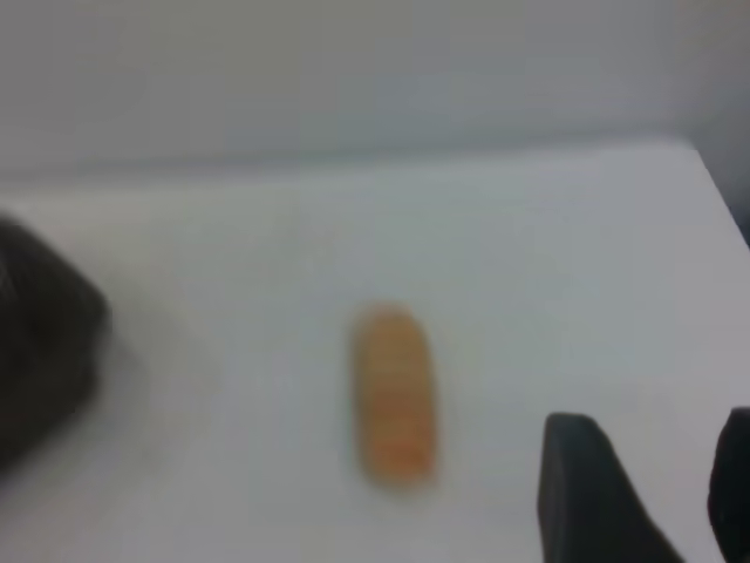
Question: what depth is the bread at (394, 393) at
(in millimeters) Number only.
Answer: 515

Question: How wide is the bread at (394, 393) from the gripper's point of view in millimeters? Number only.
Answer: 60

